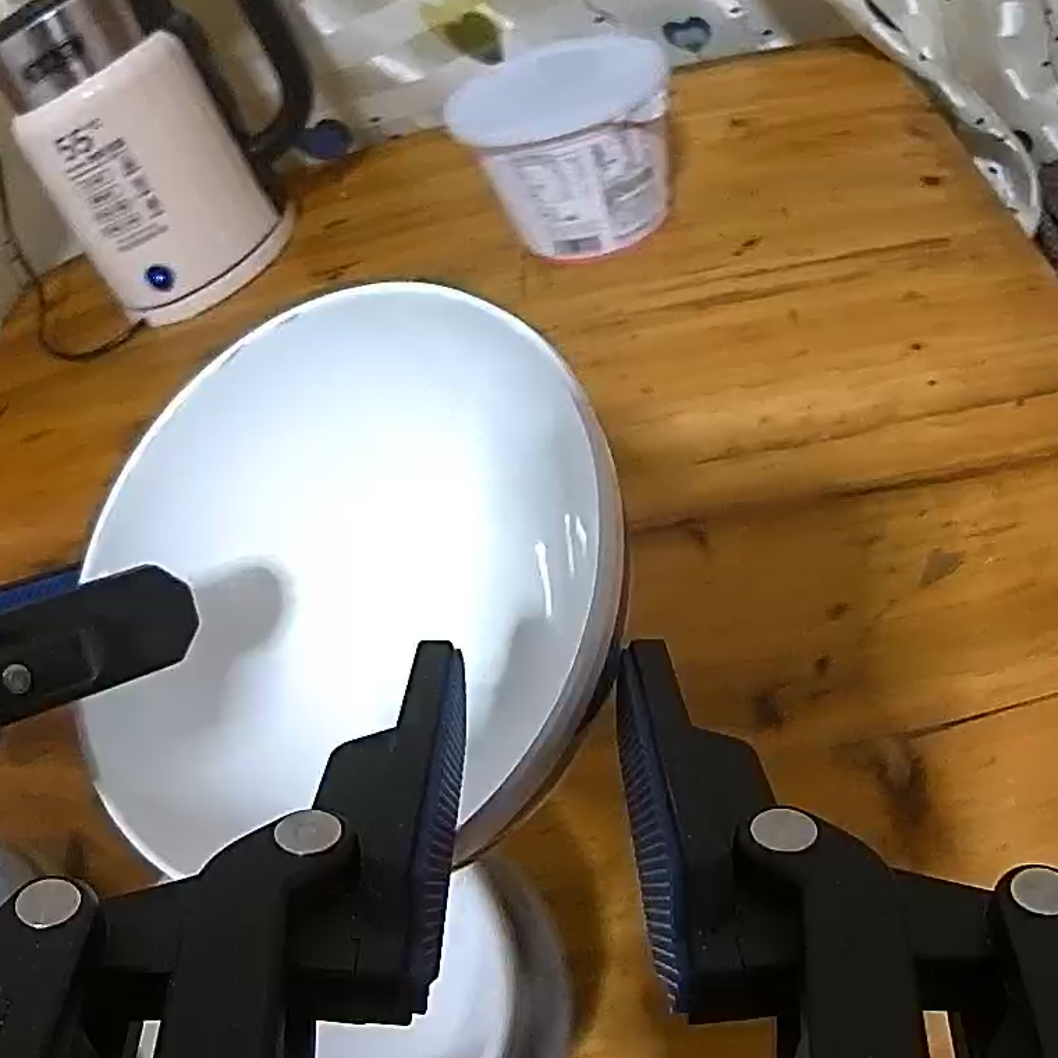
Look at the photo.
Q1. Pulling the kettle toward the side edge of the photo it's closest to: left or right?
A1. left

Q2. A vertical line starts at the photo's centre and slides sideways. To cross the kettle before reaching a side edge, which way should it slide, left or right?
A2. left

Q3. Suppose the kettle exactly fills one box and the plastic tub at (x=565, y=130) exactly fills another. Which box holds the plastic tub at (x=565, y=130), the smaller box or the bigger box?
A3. the smaller box

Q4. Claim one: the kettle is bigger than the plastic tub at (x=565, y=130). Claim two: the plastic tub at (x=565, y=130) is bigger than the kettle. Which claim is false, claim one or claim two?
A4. claim two

